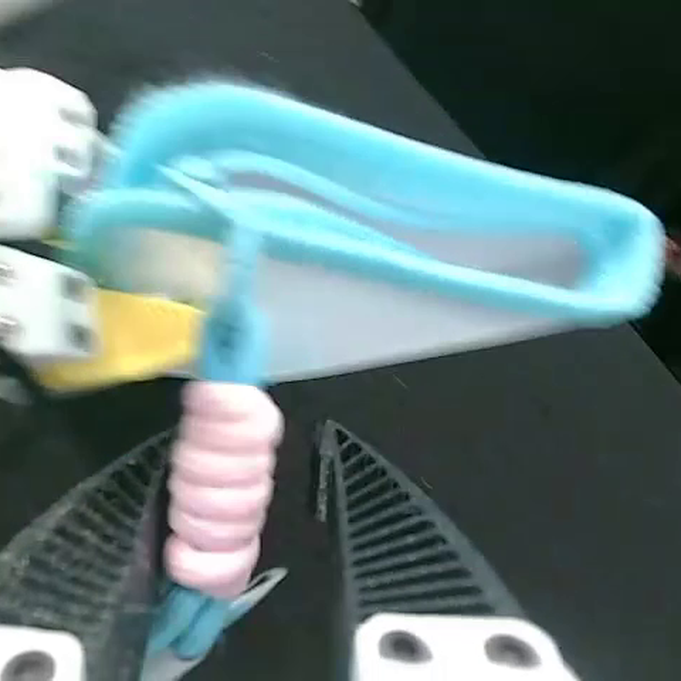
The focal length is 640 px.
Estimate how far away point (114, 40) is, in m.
0.414
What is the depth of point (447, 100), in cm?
73.0
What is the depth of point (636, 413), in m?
0.406
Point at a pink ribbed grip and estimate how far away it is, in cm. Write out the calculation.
Location: (223, 454)
Edges: (169, 481), (270, 497)
Apparent size = sqrt((270 - 169)^2 + (497 - 481)^2) = 102 px
Physical size: about 1.9 cm
Distance from the camera = focal length * physical size / apparent size = 640 * 1.9 / 102 = 11.9 cm
